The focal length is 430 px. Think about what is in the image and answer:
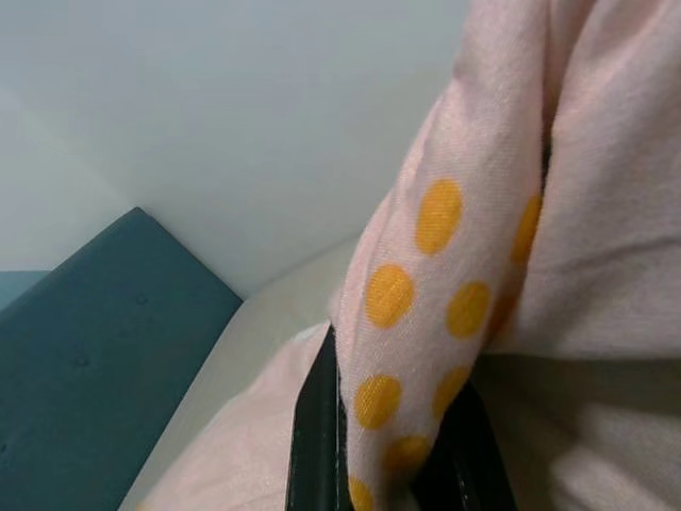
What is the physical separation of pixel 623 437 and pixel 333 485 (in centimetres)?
4.9

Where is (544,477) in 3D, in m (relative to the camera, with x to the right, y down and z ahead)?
(0.036, 0.040, 0.076)

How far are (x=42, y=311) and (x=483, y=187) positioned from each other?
43.46 inches

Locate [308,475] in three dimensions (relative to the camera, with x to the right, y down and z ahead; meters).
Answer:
(-0.005, 0.033, 0.063)

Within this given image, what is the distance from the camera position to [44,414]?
86.2 centimetres

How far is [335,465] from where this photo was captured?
0.063m

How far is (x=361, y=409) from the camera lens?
0.061m

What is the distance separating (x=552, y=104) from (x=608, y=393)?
47 millimetres

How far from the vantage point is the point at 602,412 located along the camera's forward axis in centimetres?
7.2

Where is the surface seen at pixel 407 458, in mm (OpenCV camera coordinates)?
(9, 29, 61)

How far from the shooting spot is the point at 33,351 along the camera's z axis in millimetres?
887

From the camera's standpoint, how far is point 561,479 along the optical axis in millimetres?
75

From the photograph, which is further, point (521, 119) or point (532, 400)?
point (532, 400)

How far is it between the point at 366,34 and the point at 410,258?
0.821 meters

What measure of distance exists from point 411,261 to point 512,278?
0.047 feet

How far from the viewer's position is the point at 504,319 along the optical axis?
0.209 ft

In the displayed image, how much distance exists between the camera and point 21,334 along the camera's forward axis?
0.884 metres

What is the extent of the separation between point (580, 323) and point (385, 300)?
2.8 cm

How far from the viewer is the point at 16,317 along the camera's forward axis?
2.918 feet
